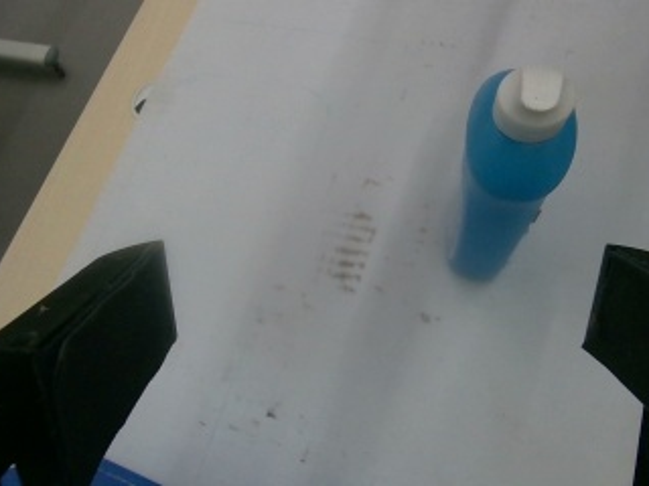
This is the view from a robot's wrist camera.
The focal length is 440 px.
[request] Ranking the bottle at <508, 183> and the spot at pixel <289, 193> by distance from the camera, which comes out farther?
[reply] spot at pixel <289, 193>
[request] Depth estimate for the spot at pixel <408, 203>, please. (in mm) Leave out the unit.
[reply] 386
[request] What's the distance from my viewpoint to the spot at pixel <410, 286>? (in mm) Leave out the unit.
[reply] 363
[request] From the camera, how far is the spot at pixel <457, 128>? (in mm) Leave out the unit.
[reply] 401
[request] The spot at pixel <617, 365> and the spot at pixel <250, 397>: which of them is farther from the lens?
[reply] spot at pixel <250, 397>
